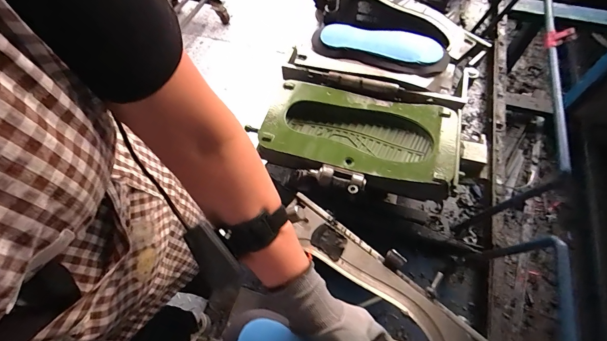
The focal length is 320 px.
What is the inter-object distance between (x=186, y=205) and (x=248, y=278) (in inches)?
7.62

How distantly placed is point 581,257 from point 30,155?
178.0 centimetres

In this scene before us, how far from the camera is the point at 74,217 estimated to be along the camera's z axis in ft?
0.759

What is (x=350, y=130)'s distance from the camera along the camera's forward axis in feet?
2.000

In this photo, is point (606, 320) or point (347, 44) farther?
point (606, 320)

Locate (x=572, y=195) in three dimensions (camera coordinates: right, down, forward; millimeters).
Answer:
(1164, 107, 1345)

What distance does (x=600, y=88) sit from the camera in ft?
4.366

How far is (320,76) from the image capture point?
0.647 m

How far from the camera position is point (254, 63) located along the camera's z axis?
1890 millimetres

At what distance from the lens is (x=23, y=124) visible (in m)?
0.178

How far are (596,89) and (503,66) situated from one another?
2.906ft

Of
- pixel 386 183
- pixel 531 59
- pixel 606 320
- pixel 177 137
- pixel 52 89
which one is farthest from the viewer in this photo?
pixel 531 59

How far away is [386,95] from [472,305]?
1.382 ft

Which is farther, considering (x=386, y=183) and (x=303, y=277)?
(x=386, y=183)

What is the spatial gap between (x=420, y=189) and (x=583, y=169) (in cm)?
126.8

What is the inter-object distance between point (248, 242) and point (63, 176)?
0.586ft

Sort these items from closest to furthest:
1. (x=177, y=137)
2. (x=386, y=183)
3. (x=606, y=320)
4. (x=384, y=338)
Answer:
(x=177, y=137) < (x=384, y=338) < (x=386, y=183) < (x=606, y=320)

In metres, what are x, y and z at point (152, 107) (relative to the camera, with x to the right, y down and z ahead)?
(-0.126, -0.053, 0.272)

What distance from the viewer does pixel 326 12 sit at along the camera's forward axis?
86.8 cm

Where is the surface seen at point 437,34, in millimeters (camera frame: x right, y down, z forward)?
(294, -297, 686)

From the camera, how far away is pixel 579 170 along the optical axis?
132.4cm

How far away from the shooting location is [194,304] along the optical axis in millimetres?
1209

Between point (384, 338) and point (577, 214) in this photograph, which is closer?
point (384, 338)
